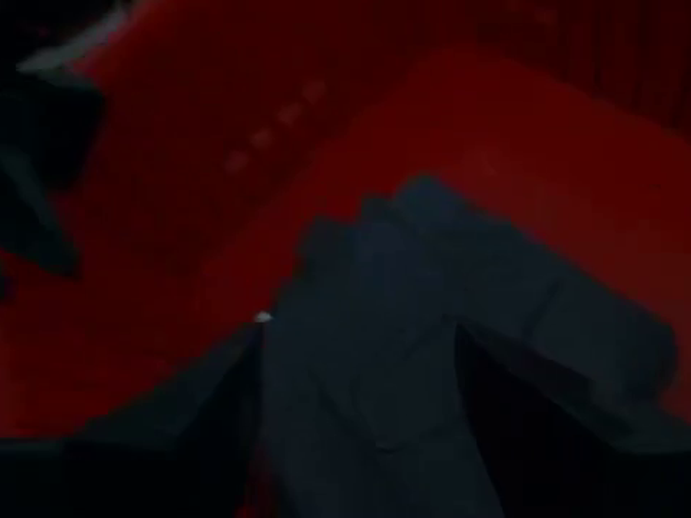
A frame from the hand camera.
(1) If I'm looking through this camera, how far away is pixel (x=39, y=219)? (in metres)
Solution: Roughly 0.170 m.
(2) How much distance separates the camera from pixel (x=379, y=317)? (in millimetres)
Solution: Approximately 313 mm.
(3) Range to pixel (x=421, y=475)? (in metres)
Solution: About 0.258 m.
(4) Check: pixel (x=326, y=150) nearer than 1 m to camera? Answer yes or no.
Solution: yes
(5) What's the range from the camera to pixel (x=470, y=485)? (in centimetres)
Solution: It's about 24.4 cm away.
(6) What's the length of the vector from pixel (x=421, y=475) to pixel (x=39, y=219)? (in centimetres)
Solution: Approximately 22.6 cm.
